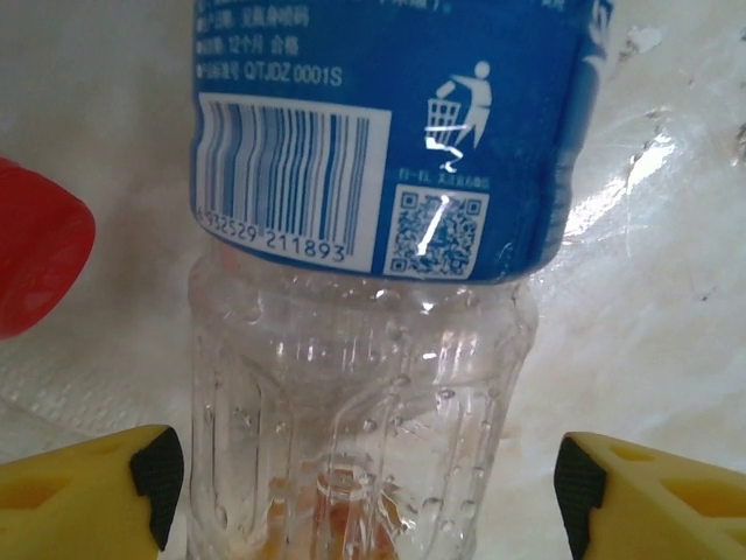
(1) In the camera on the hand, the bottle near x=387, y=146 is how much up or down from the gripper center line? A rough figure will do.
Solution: up 0.06 m
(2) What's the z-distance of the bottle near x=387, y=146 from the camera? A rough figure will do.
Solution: 0.05 m
